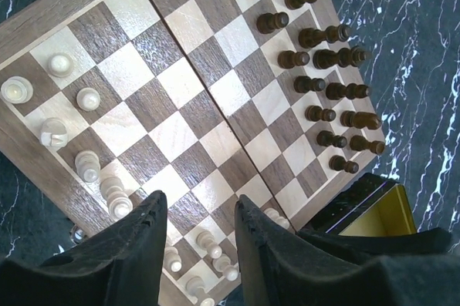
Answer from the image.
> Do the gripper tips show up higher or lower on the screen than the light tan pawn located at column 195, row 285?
higher
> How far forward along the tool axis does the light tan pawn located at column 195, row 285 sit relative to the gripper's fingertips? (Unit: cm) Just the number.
2.3
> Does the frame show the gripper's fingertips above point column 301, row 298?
yes
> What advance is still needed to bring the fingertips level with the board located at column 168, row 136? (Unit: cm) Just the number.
10.1
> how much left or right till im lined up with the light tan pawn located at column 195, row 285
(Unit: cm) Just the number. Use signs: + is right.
-0.6
